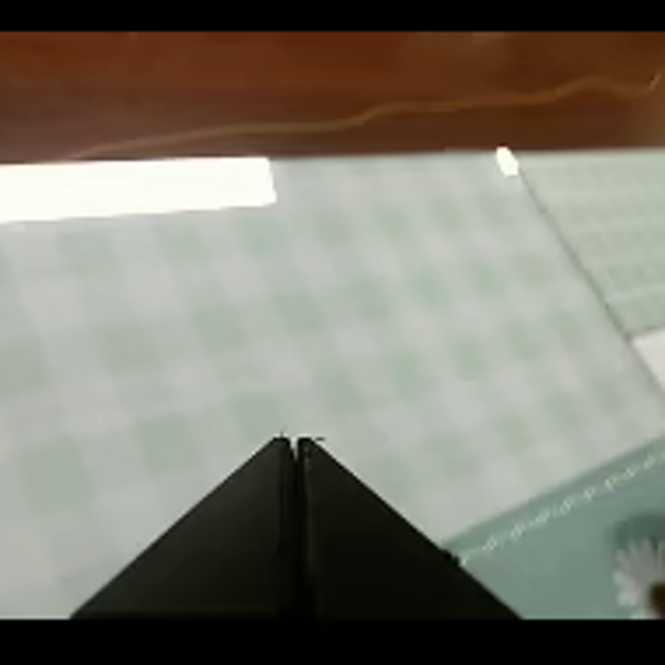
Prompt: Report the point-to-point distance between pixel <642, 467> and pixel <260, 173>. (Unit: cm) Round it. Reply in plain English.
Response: About 44 centimetres apart.

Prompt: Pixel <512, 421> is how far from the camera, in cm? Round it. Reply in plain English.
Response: Roughly 72 centimetres.

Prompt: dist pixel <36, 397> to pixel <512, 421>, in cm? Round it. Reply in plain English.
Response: My estimate is 40 centimetres.

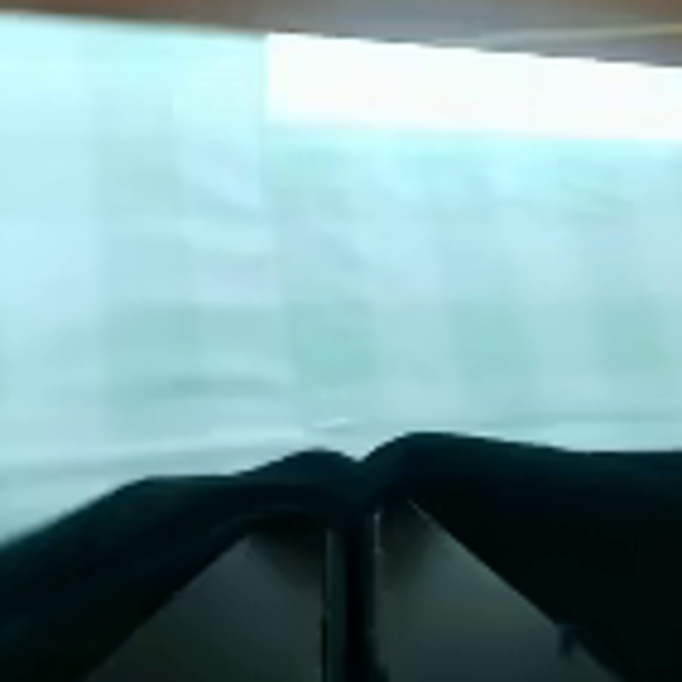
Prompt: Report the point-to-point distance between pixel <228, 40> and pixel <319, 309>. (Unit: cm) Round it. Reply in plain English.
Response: About 14 centimetres apart.

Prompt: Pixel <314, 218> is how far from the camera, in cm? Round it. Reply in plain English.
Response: Roughly 51 centimetres.

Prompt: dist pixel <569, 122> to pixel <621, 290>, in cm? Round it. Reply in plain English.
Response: My estimate is 9 centimetres.

